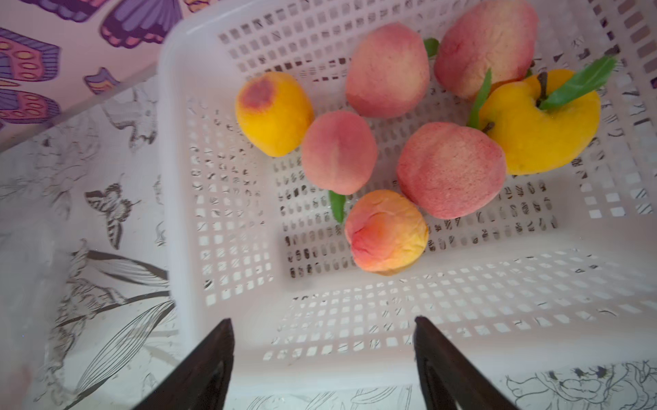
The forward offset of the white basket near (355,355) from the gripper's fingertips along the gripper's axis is 2 centimeters.
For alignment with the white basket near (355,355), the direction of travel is right.
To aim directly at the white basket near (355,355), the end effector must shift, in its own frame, down.
